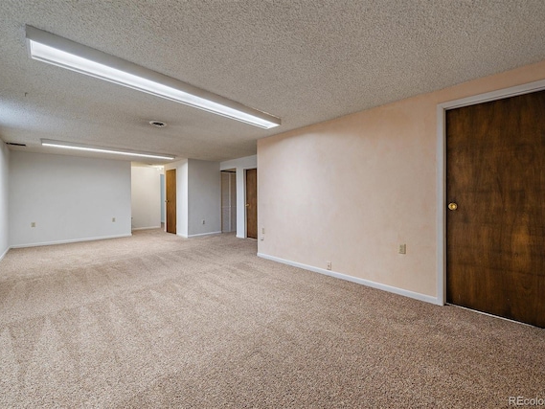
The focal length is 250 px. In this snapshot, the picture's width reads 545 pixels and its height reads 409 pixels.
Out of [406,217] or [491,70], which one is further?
[406,217]

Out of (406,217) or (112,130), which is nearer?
(406,217)

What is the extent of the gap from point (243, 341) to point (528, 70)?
11.1 ft

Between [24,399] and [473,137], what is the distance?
4.10 metres

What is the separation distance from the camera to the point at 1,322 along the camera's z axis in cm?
221

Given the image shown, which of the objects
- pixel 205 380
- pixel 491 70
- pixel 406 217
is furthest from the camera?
pixel 406 217

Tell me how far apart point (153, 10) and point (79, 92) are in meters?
1.68

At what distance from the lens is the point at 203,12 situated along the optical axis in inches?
58.5

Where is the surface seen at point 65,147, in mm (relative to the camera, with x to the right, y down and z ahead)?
(-4452, -1215, 5122)

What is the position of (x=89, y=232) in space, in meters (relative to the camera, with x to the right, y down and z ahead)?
(-5.03, 0.76, 6.56)

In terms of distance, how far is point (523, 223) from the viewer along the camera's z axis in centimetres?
232

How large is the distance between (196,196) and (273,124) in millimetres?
4391

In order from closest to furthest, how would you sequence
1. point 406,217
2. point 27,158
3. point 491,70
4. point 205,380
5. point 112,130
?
point 205,380
point 491,70
point 406,217
point 112,130
point 27,158

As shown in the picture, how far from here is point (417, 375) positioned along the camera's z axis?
5.39 ft

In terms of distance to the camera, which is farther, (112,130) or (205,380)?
(112,130)

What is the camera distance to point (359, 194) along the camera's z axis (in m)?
3.36

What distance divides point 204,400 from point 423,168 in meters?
2.95

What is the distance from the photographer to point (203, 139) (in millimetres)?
4671

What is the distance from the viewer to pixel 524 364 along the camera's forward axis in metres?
1.76

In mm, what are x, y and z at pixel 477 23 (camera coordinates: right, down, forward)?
(1345, -1191, 1662)

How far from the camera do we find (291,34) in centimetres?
171

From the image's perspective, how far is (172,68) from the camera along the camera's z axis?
2115 mm

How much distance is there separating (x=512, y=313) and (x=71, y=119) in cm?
564
